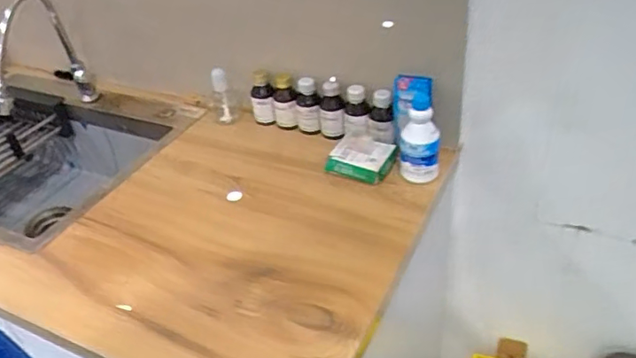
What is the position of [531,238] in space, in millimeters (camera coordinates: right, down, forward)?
(385, 108, 988)

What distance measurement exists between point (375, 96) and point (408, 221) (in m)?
0.23

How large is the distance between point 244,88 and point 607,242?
70.3 centimetres

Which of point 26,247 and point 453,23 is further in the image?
point 453,23

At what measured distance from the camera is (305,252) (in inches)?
30.17

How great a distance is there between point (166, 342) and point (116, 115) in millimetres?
606

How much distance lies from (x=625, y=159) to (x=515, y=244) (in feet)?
0.81

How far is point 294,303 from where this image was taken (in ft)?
2.26

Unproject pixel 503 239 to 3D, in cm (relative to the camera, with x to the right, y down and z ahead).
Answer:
(34.2, 11.2, 100.8)

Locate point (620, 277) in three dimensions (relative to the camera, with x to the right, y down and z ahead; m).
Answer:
(0.537, 0.175, 0.970)

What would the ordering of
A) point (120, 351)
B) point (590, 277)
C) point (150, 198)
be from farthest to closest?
point (590, 277), point (150, 198), point (120, 351)

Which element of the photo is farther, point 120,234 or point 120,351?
point 120,234

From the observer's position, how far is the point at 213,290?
28.36 inches

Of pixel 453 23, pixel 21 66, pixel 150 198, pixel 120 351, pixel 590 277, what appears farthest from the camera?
pixel 21 66

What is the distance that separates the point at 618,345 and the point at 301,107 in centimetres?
75.2

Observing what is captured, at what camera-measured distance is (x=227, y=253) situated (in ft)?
2.53

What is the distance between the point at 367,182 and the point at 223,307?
31.3 centimetres

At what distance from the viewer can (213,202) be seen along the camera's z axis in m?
0.87

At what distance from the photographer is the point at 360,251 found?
75.4 centimetres

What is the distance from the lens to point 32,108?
4.074ft

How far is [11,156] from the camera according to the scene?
3.700ft

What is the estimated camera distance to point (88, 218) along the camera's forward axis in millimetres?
858

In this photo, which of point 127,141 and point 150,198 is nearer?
point 150,198
